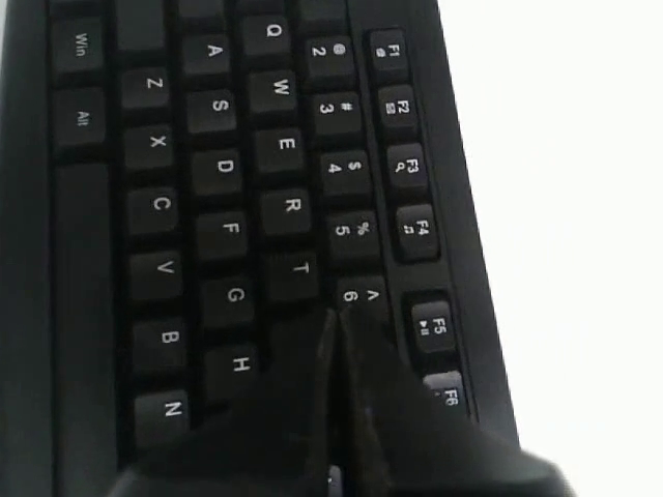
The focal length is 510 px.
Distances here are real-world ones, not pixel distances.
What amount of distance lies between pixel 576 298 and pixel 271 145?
0.362ft

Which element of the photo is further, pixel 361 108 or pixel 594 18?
pixel 594 18

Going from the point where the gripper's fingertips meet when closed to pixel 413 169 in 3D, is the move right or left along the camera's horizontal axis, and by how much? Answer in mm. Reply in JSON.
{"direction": "right", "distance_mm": 23}

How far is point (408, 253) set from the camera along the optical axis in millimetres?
149

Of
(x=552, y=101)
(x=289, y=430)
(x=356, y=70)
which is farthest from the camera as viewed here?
(x=552, y=101)

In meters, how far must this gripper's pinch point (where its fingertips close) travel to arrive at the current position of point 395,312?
0.03

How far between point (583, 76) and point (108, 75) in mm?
161

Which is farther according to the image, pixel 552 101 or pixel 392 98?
pixel 552 101

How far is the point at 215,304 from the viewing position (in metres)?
0.14

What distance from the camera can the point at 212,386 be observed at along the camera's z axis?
0.14 metres

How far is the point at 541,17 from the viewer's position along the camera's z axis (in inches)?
7.44

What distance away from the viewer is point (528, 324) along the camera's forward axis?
0.545 ft

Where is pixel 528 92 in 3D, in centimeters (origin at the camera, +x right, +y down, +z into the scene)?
(7.0, -4.8, 18.3)

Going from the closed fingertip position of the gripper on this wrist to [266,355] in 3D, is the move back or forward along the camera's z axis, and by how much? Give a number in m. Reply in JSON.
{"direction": "forward", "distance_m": 0.021}

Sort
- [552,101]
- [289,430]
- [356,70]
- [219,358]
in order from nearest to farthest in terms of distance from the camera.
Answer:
[289,430] < [219,358] < [356,70] < [552,101]

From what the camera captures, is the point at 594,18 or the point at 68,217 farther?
the point at 594,18

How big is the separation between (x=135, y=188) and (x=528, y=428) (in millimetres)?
140

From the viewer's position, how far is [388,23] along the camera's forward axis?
0.547 ft

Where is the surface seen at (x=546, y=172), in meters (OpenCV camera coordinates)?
(0.074, -0.019, 0.177)

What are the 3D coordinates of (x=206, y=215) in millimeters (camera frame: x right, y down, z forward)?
(-36, -4, 147)

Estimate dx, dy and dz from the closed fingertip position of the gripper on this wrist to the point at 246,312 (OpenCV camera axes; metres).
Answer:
(-0.025, -0.010, 0.022)

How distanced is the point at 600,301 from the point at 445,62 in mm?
93

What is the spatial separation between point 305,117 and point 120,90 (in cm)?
5.6

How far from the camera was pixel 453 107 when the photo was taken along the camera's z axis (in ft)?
0.53

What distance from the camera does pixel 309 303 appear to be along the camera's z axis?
14.4 cm

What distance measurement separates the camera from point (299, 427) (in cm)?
6.6

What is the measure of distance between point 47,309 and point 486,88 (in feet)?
0.52
